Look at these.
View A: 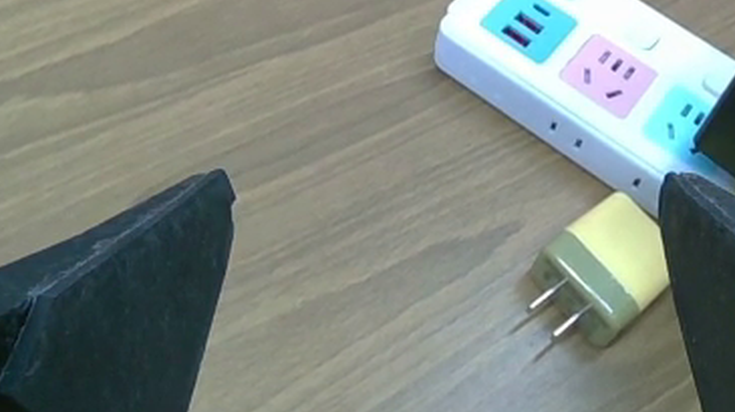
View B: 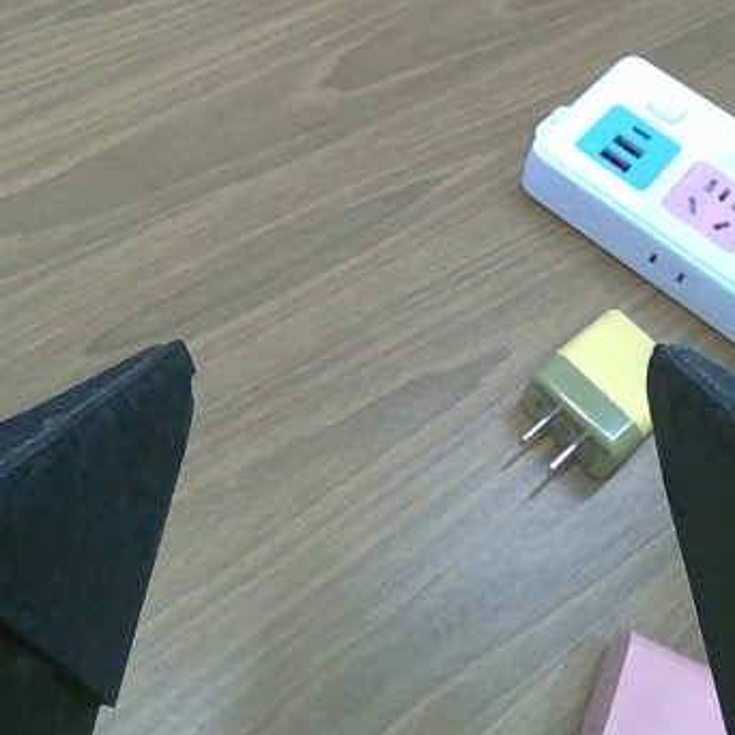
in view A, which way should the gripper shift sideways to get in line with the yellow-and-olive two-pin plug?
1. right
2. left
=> 1.
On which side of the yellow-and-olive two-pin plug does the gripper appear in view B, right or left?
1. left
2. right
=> 1.
